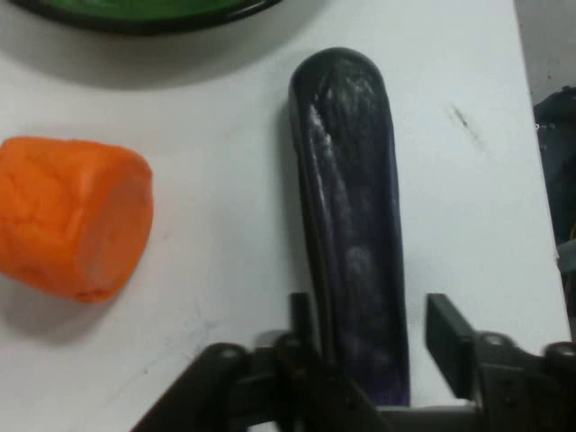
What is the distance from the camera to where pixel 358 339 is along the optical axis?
20.3 cm

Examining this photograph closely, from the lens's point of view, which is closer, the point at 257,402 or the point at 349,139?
the point at 257,402

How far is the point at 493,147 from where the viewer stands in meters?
0.249

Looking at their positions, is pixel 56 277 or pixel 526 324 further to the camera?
pixel 526 324

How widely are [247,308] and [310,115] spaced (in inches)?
3.36

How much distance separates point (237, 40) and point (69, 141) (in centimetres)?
10.0

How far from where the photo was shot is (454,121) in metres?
0.251

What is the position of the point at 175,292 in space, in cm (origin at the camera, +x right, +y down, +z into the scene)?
(-4.8, 3.3, 23.4)

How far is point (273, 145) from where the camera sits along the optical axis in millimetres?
248

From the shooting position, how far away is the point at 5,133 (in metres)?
0.248

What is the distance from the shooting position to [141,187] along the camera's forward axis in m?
0.215

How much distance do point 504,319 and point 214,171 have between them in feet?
0.463

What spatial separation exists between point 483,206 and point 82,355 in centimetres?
18.4

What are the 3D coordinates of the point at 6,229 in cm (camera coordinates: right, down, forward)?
(-9.2, 0.5, 18.0)

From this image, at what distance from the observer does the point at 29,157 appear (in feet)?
0.614

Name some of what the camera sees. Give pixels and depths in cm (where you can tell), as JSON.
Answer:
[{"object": "green plate", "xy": [136, 12]}, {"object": "orange chunk", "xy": [72, 217], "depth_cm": 17.8}, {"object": "eggplant", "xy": [352, 198], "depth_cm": 21.3}]

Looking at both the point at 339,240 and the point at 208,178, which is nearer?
the point at 339,240

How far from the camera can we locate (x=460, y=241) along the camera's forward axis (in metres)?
0.240
